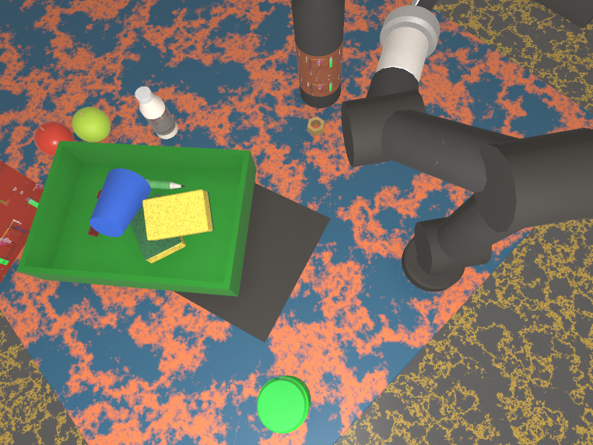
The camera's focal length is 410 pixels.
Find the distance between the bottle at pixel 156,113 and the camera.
I'd say 79 cm.
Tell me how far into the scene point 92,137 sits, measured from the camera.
It's 84 cm away.
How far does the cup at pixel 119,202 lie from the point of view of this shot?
71 cm, roughly.
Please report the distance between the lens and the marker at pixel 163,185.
The depth is 82 cm.
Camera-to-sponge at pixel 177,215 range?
Approximately 72 cm.
